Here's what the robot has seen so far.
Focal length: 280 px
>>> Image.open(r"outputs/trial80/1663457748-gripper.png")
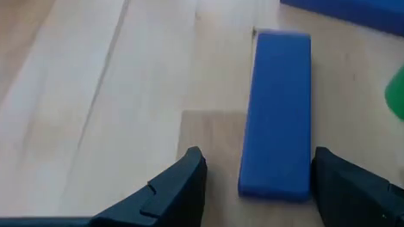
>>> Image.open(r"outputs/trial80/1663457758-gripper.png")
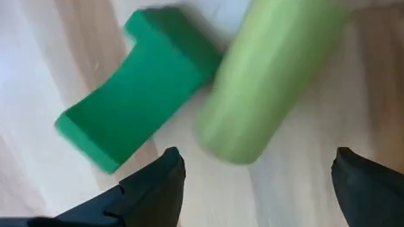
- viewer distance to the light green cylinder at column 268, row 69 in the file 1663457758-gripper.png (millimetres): 80
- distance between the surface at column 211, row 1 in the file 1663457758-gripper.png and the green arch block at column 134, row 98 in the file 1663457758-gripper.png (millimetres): 45
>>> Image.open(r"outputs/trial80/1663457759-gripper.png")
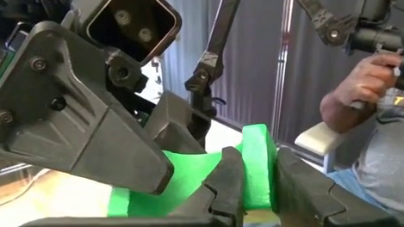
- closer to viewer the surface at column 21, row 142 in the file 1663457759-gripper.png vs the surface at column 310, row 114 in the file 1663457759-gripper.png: surface at column 21, row 142 in the file 1663457759-gripper.png
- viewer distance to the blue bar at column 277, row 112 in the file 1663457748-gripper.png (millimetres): 106
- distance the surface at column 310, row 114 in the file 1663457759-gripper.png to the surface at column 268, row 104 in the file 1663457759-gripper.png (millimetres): 378
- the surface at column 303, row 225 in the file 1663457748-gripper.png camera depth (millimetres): 98
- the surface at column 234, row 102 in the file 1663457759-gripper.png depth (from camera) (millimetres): 2539
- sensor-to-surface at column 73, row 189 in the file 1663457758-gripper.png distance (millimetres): 165
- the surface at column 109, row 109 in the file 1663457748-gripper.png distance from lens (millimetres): 134
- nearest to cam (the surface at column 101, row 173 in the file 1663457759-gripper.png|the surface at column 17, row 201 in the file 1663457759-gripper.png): surface at column 101, row 173 in the file 1663457759-gripper.png
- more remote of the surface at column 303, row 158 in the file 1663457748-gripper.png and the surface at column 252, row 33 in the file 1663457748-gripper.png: surface at column 252, row 33 in the file 1663457748-gripper.png
